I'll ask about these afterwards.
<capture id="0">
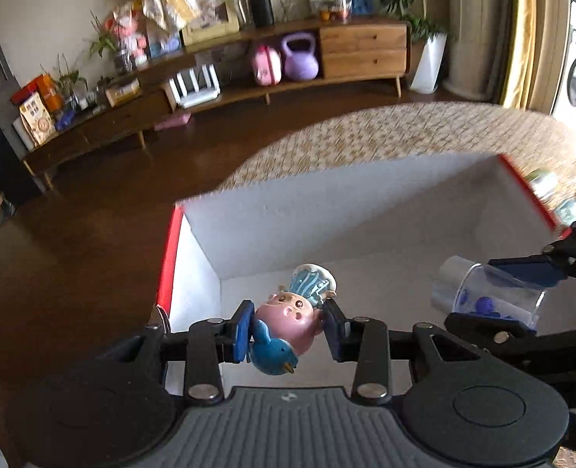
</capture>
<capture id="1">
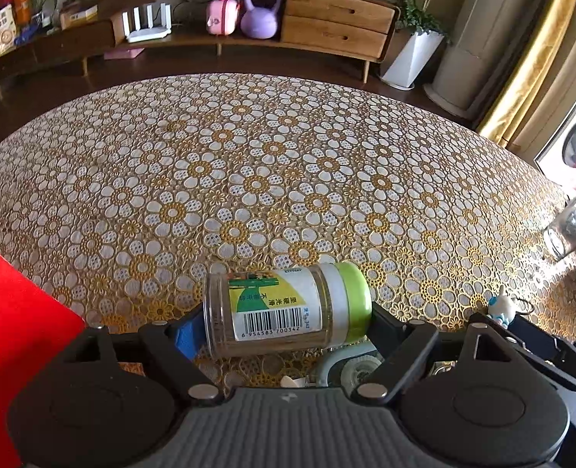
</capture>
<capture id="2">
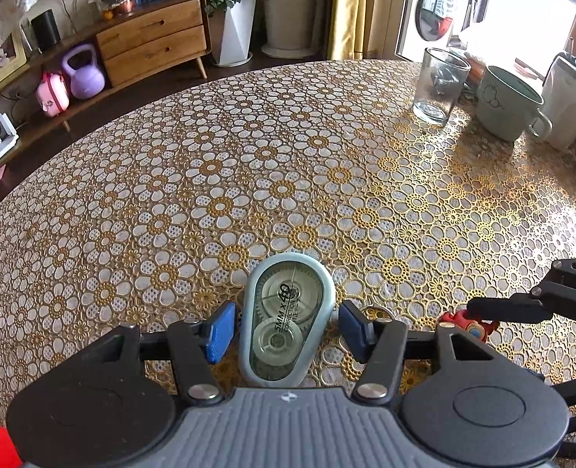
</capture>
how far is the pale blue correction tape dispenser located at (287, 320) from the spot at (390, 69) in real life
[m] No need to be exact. 0.4 meters.
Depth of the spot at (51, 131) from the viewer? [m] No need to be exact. 1.1 meters.
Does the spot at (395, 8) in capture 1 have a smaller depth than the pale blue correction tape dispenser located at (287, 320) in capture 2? No.
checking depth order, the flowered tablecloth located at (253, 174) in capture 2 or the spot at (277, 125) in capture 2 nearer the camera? The flowered tablecloth located at (253, 174) in capture 2.
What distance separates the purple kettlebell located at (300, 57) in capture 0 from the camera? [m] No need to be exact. 1.3 meters.
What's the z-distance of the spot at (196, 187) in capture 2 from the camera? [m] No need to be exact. 0.2 meters.
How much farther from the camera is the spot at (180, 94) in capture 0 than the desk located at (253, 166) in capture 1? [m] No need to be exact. 1.2 meters.
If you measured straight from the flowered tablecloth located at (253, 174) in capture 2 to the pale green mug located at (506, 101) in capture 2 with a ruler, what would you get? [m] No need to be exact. 0.3 meters.
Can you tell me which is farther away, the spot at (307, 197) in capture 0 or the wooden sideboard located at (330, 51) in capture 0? The wooden sideboard located at (330, 51) in capture 0.
